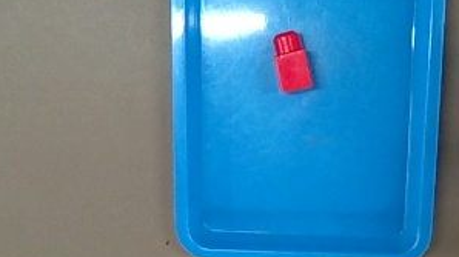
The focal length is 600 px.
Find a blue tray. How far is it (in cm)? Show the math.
Pixel: (316, 176)
Edges: (173, 96), (439, 96)
Size in pixels = 439 - 173 = 266 px
Actual size ≈ 26.5 cm
Depth = focal length * actual size / size in pixels = 600 * 26.5 / 266 = 59.8 cm
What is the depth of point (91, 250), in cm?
66.2
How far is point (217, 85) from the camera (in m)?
0.619
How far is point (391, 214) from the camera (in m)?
0.637
